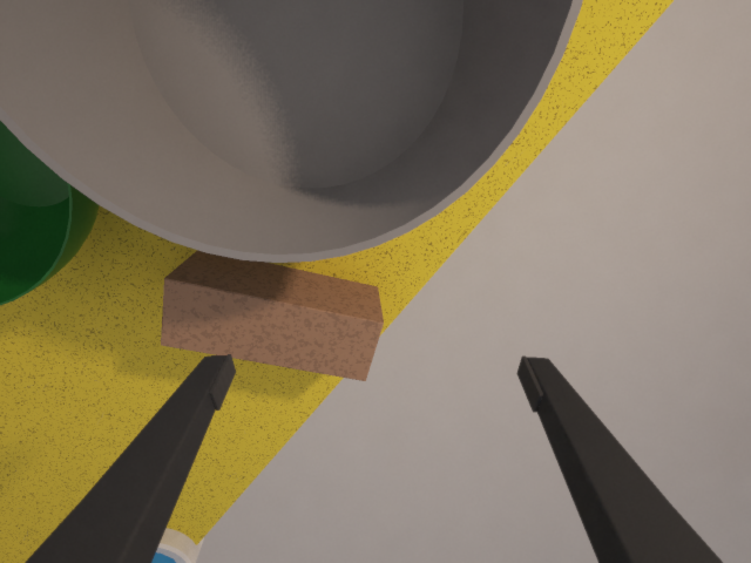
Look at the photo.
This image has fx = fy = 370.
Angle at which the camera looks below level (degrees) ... 67
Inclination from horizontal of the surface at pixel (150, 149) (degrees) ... 85
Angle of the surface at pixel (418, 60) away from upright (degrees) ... 90
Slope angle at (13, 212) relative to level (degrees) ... 43
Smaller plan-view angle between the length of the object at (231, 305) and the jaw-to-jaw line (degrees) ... 15
